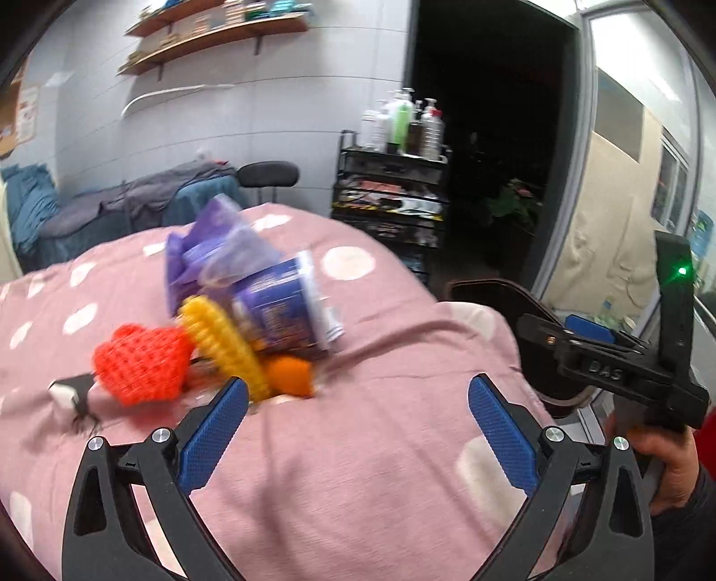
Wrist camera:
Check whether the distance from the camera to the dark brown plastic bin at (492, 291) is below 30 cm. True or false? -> False
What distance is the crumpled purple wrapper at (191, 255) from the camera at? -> About 20.6 cm
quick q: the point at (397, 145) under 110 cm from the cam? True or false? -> True
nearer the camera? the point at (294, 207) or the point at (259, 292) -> The point at (259, 292)
